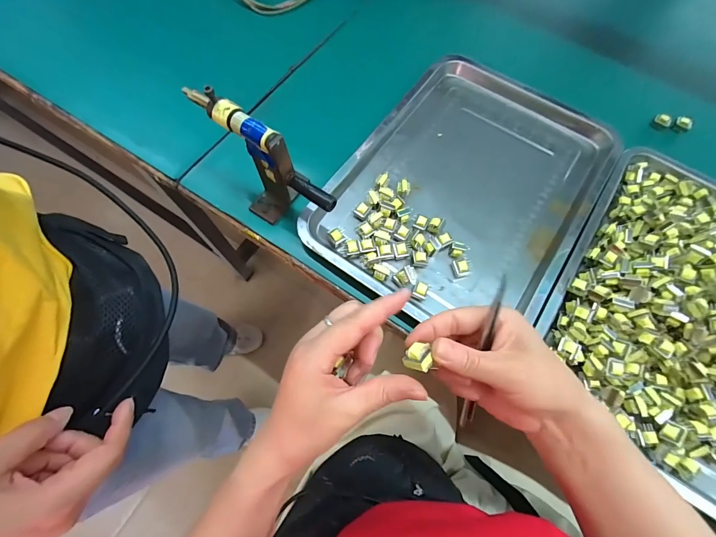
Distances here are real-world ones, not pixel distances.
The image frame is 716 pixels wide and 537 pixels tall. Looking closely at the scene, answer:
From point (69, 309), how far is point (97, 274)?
4.2 cm

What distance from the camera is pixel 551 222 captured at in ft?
1.434

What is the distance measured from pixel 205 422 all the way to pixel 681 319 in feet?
2.342

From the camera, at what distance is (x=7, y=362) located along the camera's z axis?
241 millimetres

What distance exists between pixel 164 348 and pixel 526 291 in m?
0.433

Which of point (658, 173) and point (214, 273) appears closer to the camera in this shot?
point (658, 173)

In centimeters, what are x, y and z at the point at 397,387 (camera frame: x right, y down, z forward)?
(2.6, 7.8, 22.3)

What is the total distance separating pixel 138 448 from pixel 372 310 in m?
0.404

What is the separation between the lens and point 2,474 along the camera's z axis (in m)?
0.211

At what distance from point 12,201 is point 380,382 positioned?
331 millimetres

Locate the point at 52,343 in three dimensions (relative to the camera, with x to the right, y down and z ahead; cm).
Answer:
(-24.2, 5.9, 26.6)

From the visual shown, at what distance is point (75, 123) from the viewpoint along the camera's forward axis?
49.1 centimetres

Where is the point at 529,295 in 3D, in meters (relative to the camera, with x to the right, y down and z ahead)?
(0.199, 0.031, 0.391)

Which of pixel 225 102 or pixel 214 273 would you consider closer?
pixel 225 102

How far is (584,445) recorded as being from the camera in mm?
239

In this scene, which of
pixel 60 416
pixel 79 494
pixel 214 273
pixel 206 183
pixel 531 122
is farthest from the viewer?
pixel 214 273

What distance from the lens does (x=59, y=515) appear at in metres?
0.212

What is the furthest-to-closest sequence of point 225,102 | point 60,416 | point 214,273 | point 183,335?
1. point 214,273
2. point 183,335
3. point 225,102
4. point 60,416

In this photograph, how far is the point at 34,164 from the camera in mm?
1389

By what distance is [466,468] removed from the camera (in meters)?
0.493

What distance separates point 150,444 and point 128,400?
0.776ft

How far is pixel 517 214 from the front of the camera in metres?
0.442

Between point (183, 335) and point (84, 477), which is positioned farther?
point (183, 335)
